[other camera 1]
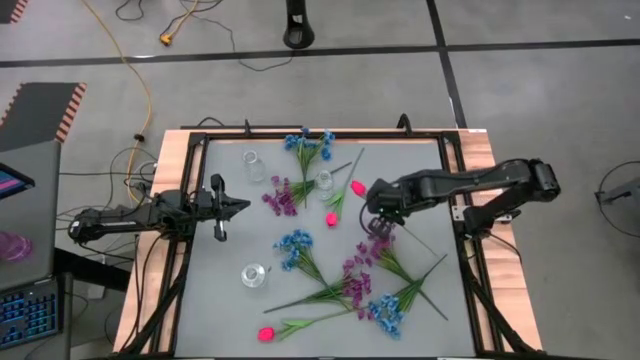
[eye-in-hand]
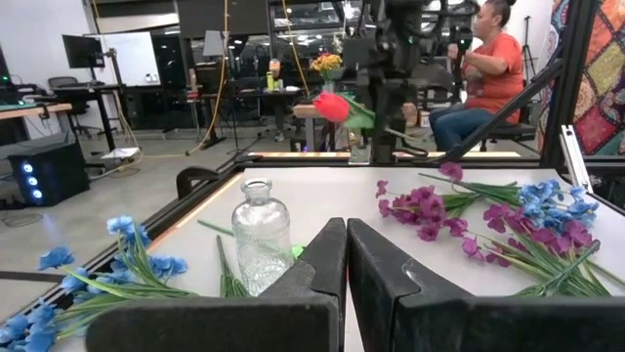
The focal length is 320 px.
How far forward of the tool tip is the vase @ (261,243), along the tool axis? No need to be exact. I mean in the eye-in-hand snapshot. 8 in
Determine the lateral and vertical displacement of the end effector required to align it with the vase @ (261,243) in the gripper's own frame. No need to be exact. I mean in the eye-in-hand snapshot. left: 3 in; down: 5 in
